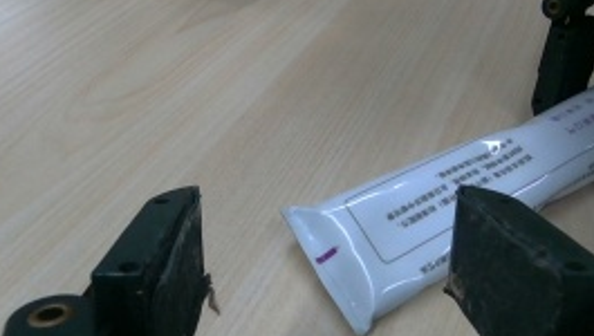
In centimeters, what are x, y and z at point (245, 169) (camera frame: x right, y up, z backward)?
(-2.0, -0.1, -18.8)

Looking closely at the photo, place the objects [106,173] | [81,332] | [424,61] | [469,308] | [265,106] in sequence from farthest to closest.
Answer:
[424,61] → [265,106] → [106,173] → [469,308] → [81,332]

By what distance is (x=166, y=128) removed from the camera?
0.206 m

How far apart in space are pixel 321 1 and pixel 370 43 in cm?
5.2

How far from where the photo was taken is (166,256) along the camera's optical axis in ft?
0.248

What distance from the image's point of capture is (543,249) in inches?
2.89

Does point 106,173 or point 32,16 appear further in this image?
point 32,16

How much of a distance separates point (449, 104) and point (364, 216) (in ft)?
0.284

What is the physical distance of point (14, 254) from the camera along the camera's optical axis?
0.530 feet

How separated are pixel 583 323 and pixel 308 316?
0.288ft

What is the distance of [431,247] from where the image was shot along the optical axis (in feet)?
0.482

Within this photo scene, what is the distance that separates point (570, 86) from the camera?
0.188 metres

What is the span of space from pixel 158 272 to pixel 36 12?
0.885 feet

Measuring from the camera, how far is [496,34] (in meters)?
0.252

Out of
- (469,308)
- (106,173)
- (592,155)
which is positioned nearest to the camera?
(469,308)

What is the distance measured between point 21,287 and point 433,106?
172mm

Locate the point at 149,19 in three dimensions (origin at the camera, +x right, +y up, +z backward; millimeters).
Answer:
(-83, 83, -273)

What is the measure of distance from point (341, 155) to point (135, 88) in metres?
0.104

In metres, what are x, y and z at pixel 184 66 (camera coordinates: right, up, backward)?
(-0.055, 0.050, -0.239)

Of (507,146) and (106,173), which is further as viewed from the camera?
(106,173)

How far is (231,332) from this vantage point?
5.56 inches

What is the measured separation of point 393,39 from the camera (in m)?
0.252

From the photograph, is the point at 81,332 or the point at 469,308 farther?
the point at 469,308
